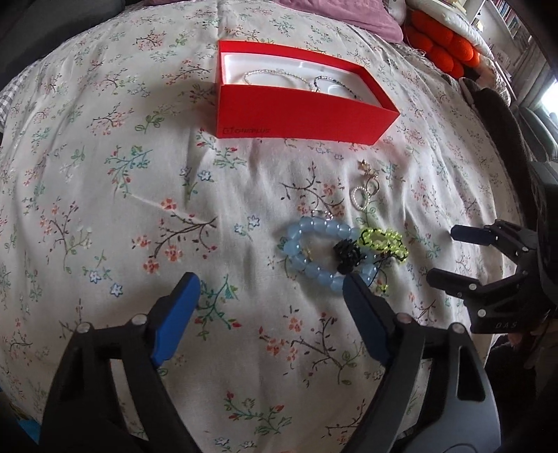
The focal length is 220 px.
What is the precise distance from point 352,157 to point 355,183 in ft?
0.103

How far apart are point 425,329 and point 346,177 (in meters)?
0.147

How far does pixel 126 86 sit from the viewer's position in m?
0.174

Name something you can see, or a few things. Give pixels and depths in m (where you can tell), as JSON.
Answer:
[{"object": "pale blue glass-bead bracelet", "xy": [307, 247]}, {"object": "open red cardboard box", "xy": [300, 112], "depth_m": 0.162}]

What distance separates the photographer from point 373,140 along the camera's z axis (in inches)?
8.30

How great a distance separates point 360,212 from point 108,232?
0.653ft

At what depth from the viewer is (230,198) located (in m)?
0.150

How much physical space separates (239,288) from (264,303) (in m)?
0.019

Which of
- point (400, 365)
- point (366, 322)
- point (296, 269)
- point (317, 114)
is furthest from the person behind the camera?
point (317, 114)

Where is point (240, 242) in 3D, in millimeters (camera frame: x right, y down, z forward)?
(-20, 15, 142)

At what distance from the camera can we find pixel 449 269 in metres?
0.166

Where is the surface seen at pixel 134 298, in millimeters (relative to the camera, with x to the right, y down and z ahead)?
(-86, 50, 110)

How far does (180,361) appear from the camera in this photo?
99 mm

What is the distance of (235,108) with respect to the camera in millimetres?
147

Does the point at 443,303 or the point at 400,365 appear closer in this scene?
the point at 400,365

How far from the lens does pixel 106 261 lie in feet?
0.367

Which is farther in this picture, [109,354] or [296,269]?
[296,269]

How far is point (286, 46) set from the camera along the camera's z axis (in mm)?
173
